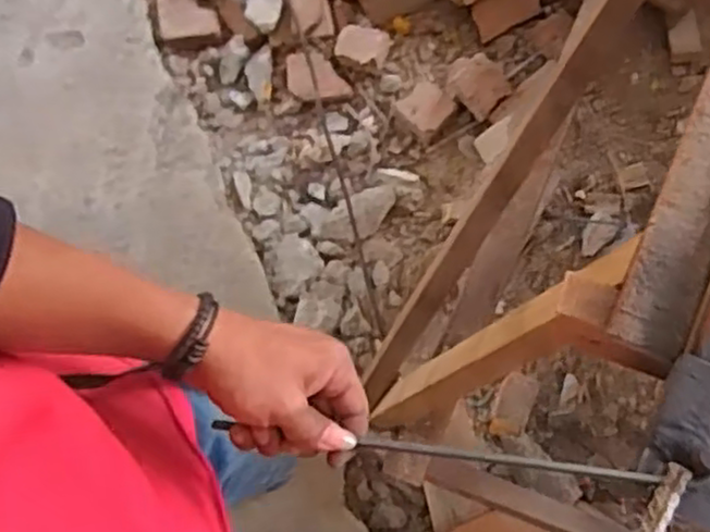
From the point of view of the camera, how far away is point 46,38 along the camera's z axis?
1626 millimetres

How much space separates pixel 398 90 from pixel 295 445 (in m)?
1.14

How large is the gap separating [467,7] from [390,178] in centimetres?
37.9

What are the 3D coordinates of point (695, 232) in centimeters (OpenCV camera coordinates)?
(24.7, -2.6, 50.9)

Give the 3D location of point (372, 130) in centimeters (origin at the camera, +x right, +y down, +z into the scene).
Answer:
(4.9, -25.8, 150.1)

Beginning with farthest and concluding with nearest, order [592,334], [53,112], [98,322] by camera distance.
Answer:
[53,112], [592,334], [98,322]

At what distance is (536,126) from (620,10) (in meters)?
0.16

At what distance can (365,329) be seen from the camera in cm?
137.3

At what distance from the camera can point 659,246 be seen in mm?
513

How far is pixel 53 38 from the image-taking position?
1.63 meters

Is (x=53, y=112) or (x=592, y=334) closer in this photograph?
(x=592, y=334)

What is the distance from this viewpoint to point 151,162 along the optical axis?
1.52m

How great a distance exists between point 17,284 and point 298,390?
0.488ft

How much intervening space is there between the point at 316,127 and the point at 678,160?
41.75 inches

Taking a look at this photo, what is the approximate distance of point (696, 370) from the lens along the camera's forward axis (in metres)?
0.45

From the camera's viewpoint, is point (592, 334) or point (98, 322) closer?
point (98, 322)

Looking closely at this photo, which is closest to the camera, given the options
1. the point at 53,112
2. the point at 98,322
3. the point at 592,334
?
the point at 98,322

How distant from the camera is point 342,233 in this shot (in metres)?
1.43

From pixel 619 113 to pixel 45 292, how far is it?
1232mm

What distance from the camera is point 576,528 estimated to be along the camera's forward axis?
100.9 cm

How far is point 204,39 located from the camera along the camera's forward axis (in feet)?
5.26

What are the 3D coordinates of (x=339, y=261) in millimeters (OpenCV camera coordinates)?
(-16, -5, 1415)
